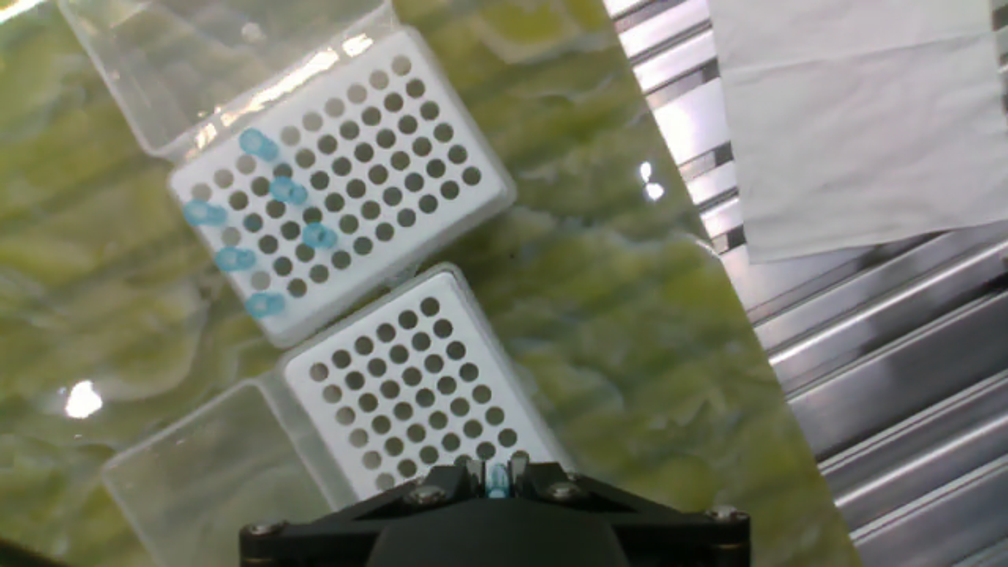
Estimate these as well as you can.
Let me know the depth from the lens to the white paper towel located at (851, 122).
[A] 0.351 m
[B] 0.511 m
[A]
